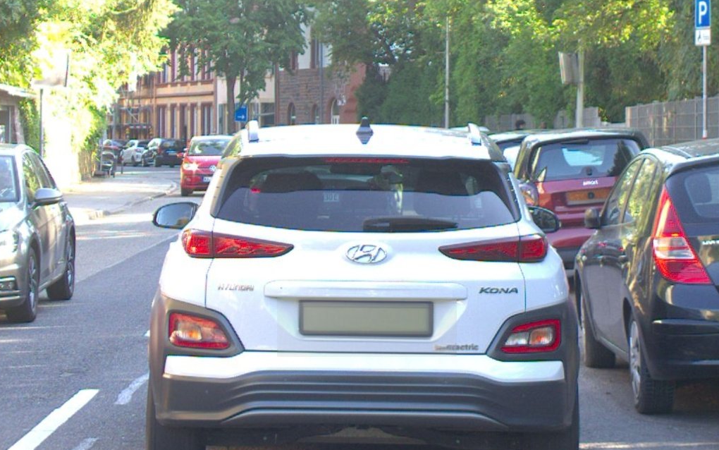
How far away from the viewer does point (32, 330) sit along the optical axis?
18.3 metres

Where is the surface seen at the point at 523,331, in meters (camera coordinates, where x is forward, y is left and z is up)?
(9.42, -0.63, -0.41)

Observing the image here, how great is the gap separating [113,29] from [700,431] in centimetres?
5098

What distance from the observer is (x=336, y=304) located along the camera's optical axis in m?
9.37

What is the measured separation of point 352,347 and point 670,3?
115 ft

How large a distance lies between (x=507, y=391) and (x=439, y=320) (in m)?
0.37

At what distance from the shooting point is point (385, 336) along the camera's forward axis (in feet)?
30.8

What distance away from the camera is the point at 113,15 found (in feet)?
210

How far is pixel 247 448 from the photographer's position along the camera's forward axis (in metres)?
9.78

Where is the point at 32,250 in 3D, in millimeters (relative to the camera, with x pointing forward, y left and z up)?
(19083, 2594, -198)

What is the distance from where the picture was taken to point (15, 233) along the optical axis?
19.0m

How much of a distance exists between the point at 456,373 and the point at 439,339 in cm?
15

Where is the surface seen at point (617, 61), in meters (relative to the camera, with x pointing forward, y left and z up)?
(56.86, -6.06, 3.80)

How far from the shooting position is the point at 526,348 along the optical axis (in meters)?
9.50

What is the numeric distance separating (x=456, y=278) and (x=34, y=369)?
642cm

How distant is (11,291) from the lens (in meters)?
18.8

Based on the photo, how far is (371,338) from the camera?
30.6 feet

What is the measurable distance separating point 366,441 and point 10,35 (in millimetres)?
32003
